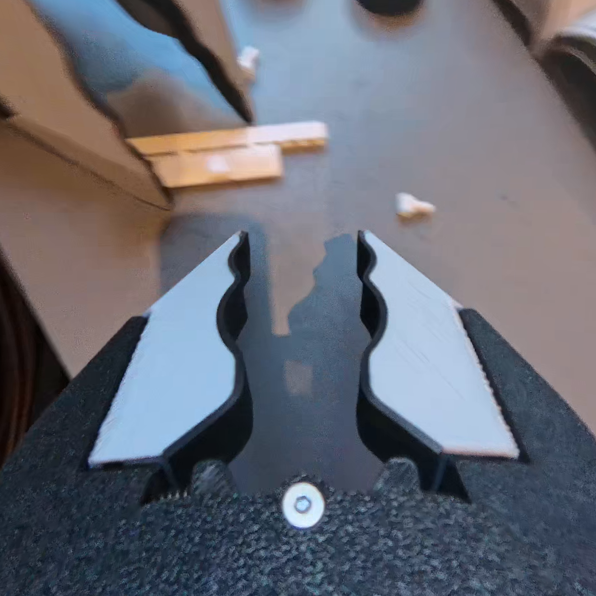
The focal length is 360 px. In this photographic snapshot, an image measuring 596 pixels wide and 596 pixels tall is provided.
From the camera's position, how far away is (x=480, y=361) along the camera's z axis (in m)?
0.080

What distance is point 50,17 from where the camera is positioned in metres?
0.174

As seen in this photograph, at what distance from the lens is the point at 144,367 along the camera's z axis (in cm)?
8.0

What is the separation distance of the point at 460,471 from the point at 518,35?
228 millimetres

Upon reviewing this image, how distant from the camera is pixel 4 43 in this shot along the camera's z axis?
9.8 centimetres

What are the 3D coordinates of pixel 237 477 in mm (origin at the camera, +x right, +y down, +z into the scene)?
(-25, 74, 159)

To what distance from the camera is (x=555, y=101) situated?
0.179 m

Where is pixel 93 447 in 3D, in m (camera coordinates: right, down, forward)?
(-0.035, 0.025, 0.066)

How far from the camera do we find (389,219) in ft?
0.562

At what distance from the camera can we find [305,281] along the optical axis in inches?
6.59

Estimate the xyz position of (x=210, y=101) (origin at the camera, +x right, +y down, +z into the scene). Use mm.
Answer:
(-43, -98, 173)

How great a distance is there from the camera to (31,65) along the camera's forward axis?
104 mm

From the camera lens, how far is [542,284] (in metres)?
0.170
